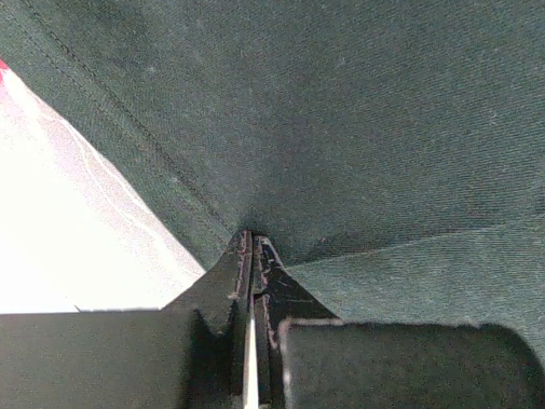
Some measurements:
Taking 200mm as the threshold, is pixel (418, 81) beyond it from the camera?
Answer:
no
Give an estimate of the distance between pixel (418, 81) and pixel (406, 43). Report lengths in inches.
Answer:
approx. 0.3in
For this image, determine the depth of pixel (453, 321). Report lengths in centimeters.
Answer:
approx. 12.9cm
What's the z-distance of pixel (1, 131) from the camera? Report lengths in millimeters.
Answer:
approx. 193mm
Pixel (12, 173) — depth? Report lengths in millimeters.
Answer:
approx. 215mm
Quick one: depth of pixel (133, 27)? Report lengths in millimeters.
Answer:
approx. 112mm
